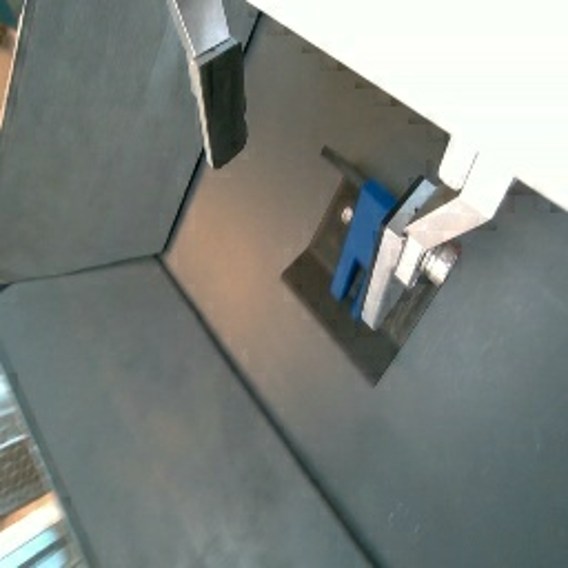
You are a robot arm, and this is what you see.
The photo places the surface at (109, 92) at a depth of thirty-nine centimetres.
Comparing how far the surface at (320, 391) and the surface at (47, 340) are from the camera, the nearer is the surface at (320, 391).
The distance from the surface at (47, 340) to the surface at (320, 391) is thirty-four centimetres.
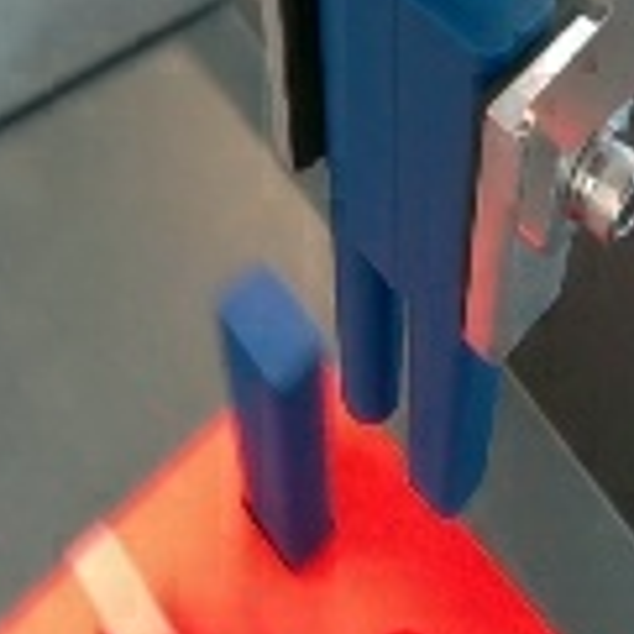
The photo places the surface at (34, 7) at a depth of fifty-two centimetres.
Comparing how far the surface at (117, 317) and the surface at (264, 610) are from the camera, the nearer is the surface at (264, 610).
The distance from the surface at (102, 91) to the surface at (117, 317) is fourteen centimetres.
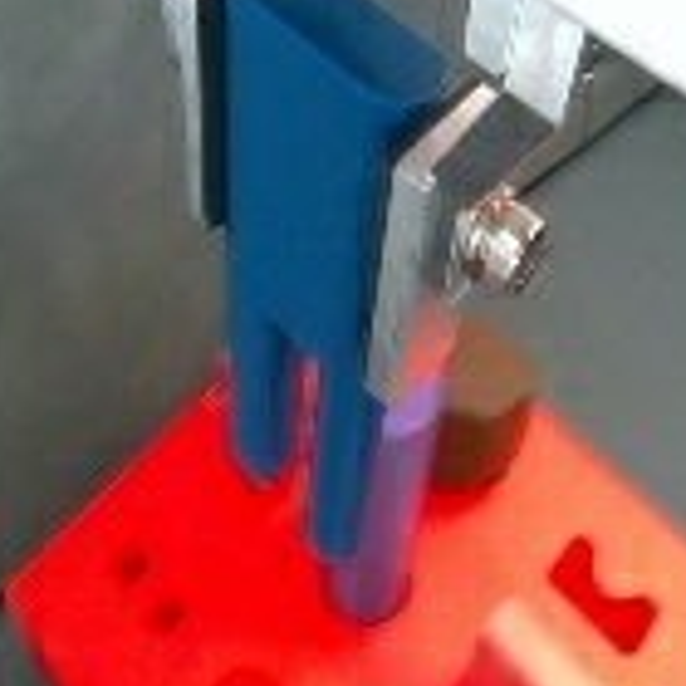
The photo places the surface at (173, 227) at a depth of forty-one centimetres.
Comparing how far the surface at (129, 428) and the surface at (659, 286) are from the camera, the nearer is the surface at (129, 428).
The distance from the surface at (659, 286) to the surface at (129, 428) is thirty-four centimetres.
